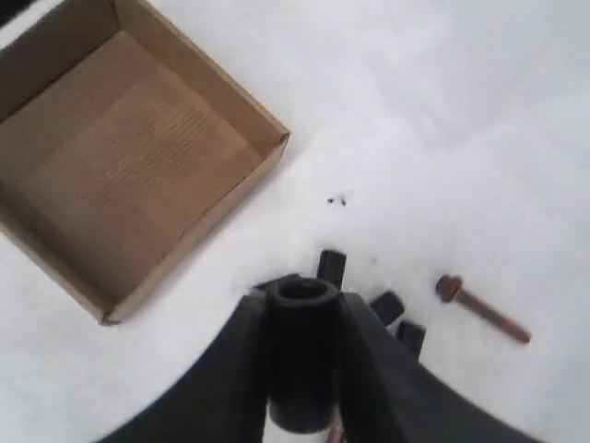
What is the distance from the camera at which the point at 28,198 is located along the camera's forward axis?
0.32m

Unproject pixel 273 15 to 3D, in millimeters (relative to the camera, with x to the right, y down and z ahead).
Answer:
(-19, -161, 396)

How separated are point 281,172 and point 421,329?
0.16 meters

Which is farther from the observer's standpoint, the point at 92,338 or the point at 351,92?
the point at 351,92

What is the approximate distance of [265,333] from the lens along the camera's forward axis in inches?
4.17

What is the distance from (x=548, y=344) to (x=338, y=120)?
0.24m

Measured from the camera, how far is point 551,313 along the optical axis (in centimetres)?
36.0

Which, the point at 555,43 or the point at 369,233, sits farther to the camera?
the point at 555,43

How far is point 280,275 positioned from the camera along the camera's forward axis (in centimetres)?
33.2

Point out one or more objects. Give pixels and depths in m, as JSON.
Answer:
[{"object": "short black cylindrical sleeve", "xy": [302, 361], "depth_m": 0.103}]

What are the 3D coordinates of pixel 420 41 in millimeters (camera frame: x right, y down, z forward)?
(113, -145, 415)

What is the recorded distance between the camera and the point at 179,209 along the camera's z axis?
0.33 metres

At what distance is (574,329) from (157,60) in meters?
0.39

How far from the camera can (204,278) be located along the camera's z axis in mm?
321

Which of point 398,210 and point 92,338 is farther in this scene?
point 398,210

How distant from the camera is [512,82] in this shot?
419 millimetres

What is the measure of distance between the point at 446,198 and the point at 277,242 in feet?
0.48

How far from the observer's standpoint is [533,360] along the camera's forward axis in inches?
13.63
